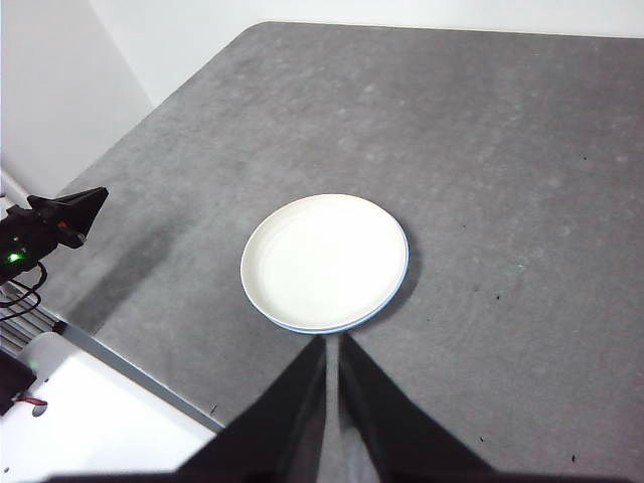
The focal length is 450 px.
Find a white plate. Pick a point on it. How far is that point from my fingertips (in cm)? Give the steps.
Where the fingertips would meet: at (333, 349), depth ≈ 12.3 cm
White plate: at (325, 261), depth ≈ 56.6 cm
Forward = object depth - fingertip depth = 56.6 - 12.3 = 44.3 cm
Right of the fingertips ≈ -0.7 cm
Down from the fingertips ≈ -0.3 cm
Distance = sqrt(forward^2 + right^2 + down^2) = sqrt(44.3^2 + (-0.7)^2 + (-0.3)^2) = 44.3 cm
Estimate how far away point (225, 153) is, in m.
0.771
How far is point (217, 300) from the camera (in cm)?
58.3
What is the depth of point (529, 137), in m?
0.621
